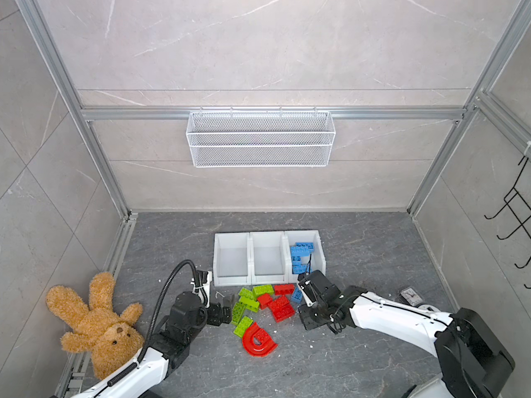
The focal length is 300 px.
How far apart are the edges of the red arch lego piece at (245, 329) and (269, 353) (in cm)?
9.7
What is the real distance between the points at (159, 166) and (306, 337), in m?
0.775
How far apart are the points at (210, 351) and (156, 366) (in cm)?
32.5
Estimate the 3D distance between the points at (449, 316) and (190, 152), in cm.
76.7
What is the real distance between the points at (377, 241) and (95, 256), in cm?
102.5
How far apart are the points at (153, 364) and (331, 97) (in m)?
0.859
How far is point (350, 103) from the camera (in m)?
0.931
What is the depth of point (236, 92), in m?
0.902
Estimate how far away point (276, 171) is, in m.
1.138
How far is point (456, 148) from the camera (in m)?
1.023
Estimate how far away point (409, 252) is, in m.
1.111
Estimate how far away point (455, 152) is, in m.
1.033
